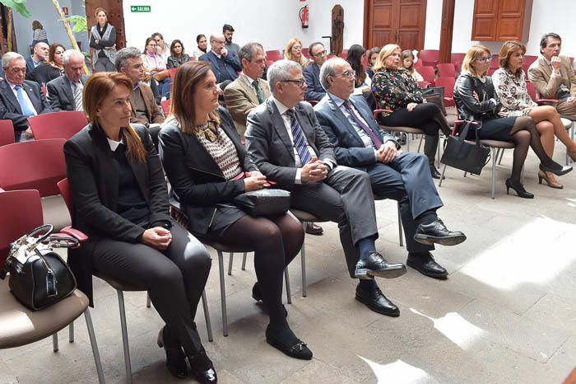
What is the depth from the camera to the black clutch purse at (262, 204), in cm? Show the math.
Edges: (233, 203), (290, 198)
Real size parallel to the image plane: about 27.3 cm
Size in the image = sqrt((290 - 233)^2 + (203 - 198)^2) = 57 px
Focal length: about 540 px
Distance = focal length * real size / size in the image = 540 * 27.3 / 57 = 258.6 cm
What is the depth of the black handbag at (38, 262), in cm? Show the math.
Edges: (42, 225), (42, 310)
Real size parallel to the image plane: about 30.6 cm
Size in the image = 310 - 225 = 85 px
Distance = focal length * real size / size in the image = 540 * 30.6 / 85 = 194.4 cm
